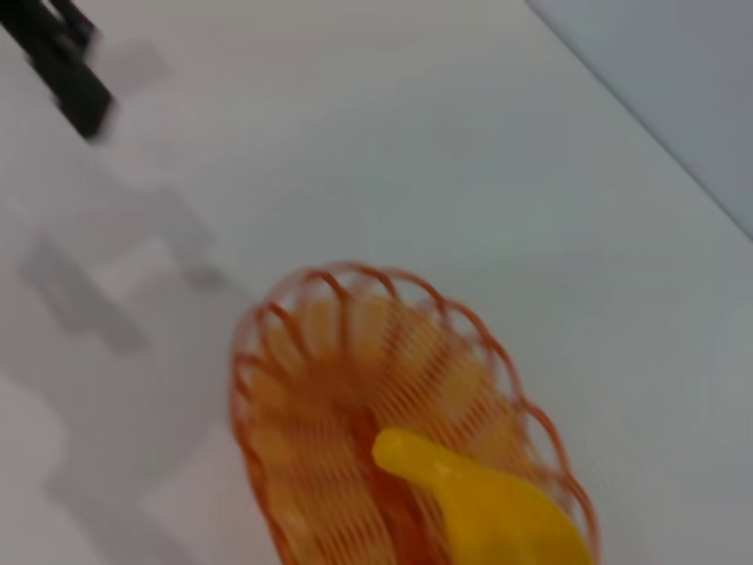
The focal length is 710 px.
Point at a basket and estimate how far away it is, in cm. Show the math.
Position in the image: (354, 350)
Opposite edges: (231, 419), (537, 407)
Size in pixels = sqrt((537 - 231)^2 + (419 - 407)^2) = 306 px
Physical size ≈ 14.6 cm
Depth = focal length * physical size / size in pixels = 710 * 14.6 / 306 = 33.9 cm
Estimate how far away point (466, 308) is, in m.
0.375
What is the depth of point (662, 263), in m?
0.426
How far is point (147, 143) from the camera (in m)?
0.429
